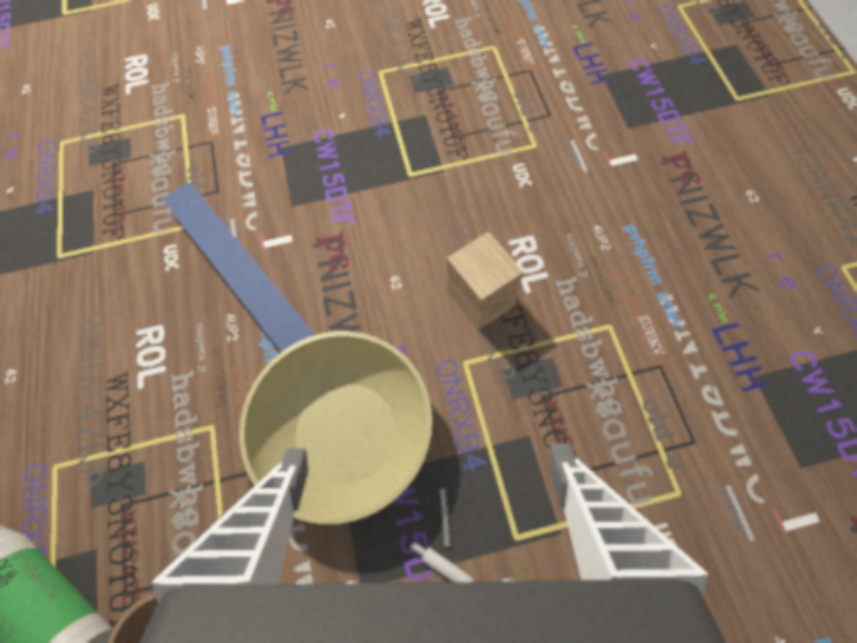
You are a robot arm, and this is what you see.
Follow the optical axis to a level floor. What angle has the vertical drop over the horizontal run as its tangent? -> roughly 67°
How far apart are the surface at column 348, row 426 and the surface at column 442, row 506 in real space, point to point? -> roughly 3.5 inches
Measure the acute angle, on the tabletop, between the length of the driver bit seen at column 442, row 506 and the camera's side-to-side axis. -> roughly 85°
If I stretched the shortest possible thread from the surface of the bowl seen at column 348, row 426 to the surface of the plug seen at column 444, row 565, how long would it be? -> roughly 1.3 inches
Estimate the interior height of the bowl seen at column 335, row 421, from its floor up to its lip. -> roughly 1.5 inches
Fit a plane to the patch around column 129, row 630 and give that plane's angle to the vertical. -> roughly 3°
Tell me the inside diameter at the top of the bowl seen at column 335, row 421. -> roughly 4.8 inches
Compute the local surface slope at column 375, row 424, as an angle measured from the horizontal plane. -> roughly 0°
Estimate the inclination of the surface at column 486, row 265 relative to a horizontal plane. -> roughly 0°
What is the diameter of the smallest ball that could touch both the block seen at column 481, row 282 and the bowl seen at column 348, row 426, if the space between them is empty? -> roughly 2.5 inches
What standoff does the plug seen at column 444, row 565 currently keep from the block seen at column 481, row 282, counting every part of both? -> roughly 6.4 inches
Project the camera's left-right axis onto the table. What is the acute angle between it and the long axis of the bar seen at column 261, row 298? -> roughly 50°
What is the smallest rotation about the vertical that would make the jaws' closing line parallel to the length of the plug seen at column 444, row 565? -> roughly 33°
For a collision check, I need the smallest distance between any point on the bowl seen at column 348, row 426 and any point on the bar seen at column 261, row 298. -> roughly 0.3 inches
